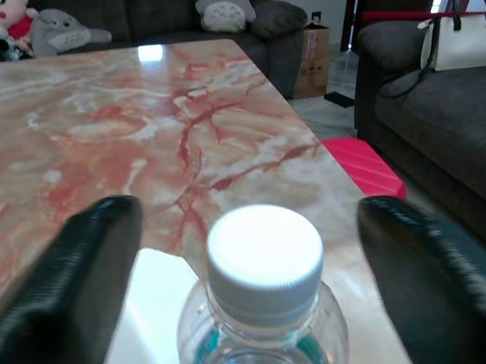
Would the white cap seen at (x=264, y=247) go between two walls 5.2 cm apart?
yep
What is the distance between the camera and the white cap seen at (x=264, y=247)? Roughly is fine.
Depth: 8 cm.
